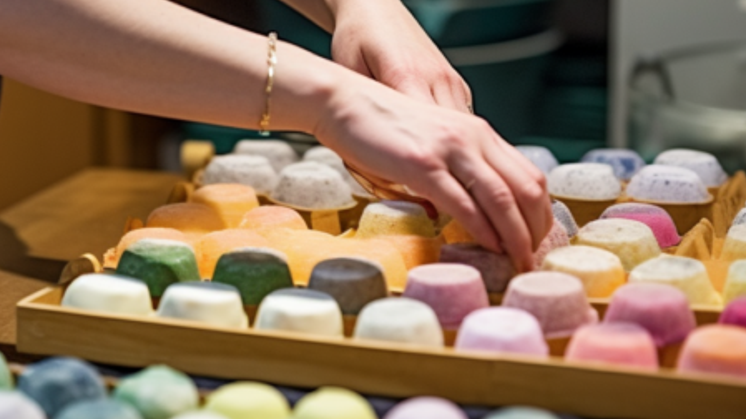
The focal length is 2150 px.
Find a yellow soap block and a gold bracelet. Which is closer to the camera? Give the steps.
Yellow soap block: pixel (250, 406), depth ≈ 115.4 cm
Gold bracelet: pixel (269, 85), depth ≈ 133.0 cm
Compare the depths: 115.4 < 133.0
Closer to the camera: yellow soap block
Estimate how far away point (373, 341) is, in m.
1.23
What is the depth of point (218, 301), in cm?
126.4
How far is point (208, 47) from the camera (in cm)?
132.3
